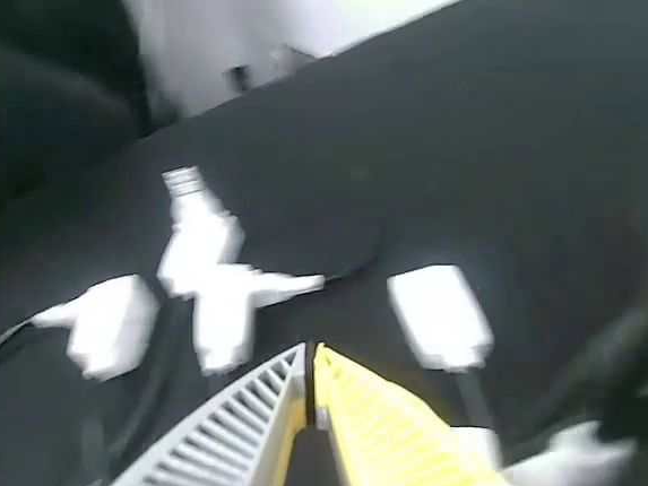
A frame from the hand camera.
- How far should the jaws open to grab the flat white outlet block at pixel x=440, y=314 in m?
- 0.043m
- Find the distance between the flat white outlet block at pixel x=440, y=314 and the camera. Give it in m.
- 0.247m
